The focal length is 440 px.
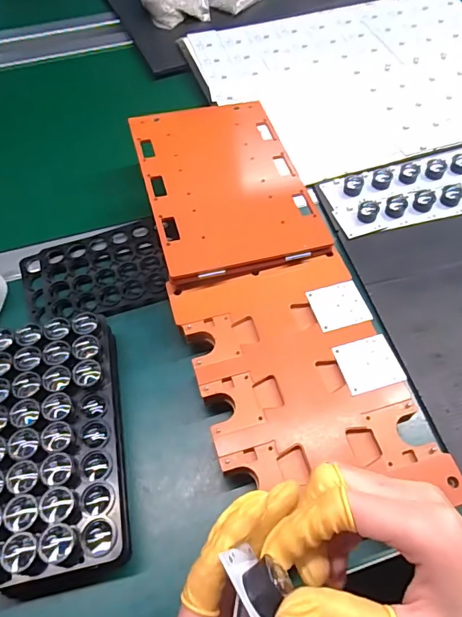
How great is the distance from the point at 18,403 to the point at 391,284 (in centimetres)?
35.1

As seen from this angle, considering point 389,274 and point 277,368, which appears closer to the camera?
point 277,368

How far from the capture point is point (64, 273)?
0.45 meters

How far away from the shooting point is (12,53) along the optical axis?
0.73 meters

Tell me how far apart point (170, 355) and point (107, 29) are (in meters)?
0.65

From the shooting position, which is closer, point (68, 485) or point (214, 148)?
point (68, 485)

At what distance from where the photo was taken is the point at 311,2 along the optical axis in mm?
752

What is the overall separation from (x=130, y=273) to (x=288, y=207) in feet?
0.57

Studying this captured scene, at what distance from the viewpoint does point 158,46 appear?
685 millimetres

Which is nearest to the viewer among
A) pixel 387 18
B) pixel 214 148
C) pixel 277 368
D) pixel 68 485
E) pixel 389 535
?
pixel 389 535

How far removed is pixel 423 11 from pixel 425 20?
2.9cm

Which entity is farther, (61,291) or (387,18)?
(387,18)

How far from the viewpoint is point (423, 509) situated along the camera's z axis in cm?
18.6

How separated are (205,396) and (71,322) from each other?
5.20 inches

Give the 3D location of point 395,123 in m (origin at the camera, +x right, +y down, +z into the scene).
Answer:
(0.214, -0.241, 0.568)

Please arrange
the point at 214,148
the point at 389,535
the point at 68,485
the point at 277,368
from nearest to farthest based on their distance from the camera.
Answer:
1. the point at 389,535
2. the point at 68,485
3. the point at 277,368
4. the point at 214,148

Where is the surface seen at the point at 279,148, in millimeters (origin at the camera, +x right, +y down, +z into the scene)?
(54, -177, 483)

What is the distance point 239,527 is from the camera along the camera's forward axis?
0.21 meters

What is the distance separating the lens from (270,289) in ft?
1.33

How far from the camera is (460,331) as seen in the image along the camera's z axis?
1.333 ft

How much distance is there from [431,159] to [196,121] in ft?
0.91

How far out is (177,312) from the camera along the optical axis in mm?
395

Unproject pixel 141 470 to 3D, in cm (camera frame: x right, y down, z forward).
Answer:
(-7.3, 13.1, 35.3)
